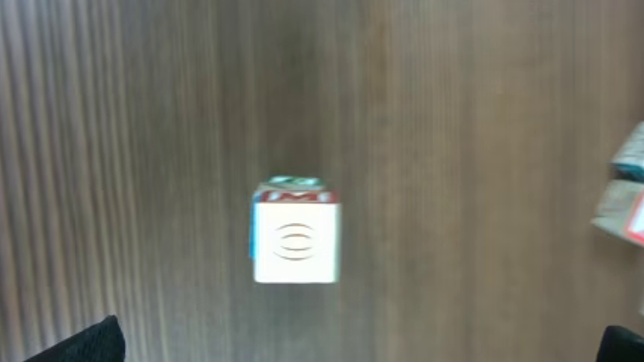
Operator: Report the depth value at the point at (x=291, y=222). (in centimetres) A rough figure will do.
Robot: 19
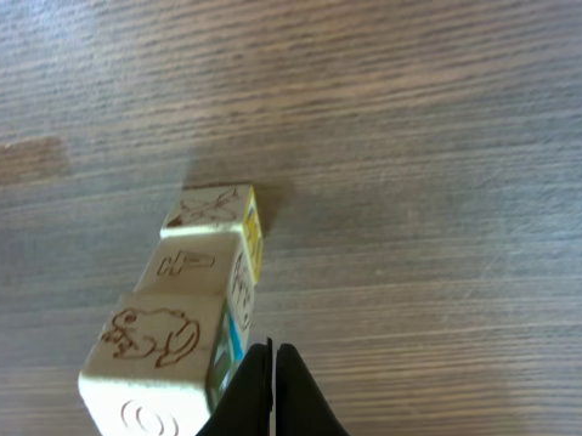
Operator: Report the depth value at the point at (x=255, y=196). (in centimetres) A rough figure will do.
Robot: 16
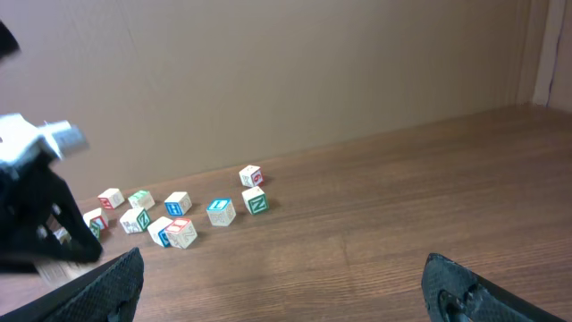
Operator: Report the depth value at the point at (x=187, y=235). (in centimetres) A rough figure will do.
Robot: 42
